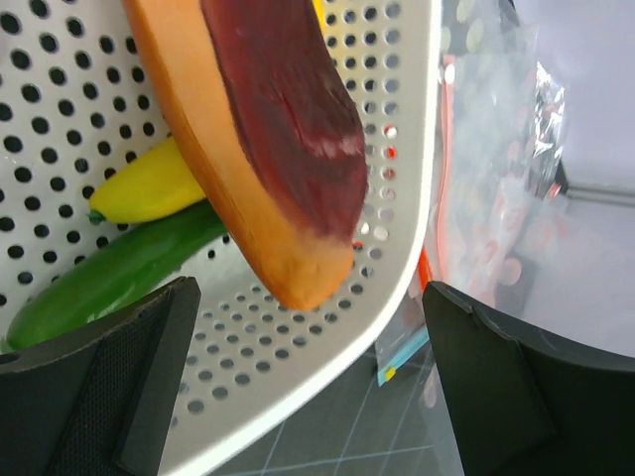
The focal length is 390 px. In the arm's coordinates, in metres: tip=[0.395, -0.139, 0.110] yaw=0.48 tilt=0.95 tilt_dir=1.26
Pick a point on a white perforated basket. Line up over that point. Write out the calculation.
White perforated basket: pixel (80, 113)
Where the gripper would land: (283, 277)
Error right in the picture ≈ -0.046 m
Error up in the picture ≈ 0.066 m
Picture right, in the arm's axes = (cos(yaw), sin(yaw)) = (cos(0.48), sin(0.48)) = (0.887, 0.462)
Picture up, in the arm's axes = (-sin(yaw), cos(yaw)) = (-0.462, 0.887)
Move = error right × picture right + error up × picture up = -0.046 × (0.887, 0.462) + 0.066 × (-0.462, 0.887) = (-0.071, 0.037) m
Goal = tip + move = (0.395, -0.139) + (-0.071, 0.037) = (0.324, -0.102) m
Distance to move = √((-0.071)² + 0.037²) = 0.080 m
Lined up before moving (within 0.02 m)? 0.080 ≥ 0.02, so no
